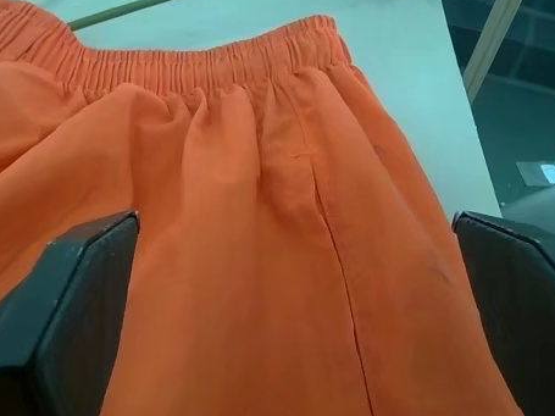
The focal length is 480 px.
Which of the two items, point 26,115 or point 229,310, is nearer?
point 229,310

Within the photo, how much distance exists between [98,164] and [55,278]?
9.6cm

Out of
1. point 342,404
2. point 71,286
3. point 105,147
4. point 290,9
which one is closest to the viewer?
point 71,286

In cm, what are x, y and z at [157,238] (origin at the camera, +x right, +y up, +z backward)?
(-3.5, -0.9, -14.1)

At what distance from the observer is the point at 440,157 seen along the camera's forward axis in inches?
7.67

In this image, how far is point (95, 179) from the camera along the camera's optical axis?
155 mm

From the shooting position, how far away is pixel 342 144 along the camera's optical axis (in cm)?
16.2

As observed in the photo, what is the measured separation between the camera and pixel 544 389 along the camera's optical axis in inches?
2.98

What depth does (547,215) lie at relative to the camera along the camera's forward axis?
1.171ft

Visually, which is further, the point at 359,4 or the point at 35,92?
the point at 359,4

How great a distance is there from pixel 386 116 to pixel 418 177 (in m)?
0.035

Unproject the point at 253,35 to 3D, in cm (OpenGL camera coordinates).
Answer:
(-1.2, 9.0, -24.9)

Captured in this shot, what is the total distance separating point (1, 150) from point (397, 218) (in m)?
0.133

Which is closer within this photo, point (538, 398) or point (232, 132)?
point (538, 398)

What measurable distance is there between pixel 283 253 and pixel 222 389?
4.4cm

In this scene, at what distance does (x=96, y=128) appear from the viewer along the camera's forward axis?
16.3 cm

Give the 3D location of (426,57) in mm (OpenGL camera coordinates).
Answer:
(73, 74, -239)

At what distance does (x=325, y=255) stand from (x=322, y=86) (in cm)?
7.4

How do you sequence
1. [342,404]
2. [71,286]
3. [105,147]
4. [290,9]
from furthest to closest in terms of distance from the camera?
1. [290,9]
2. [105,147]
3. [342,404]
4. [71,286]

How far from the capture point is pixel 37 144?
6.27 inches

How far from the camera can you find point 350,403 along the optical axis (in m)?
0.117

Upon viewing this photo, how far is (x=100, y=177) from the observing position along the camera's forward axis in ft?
0.513

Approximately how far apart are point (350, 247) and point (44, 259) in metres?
0.086
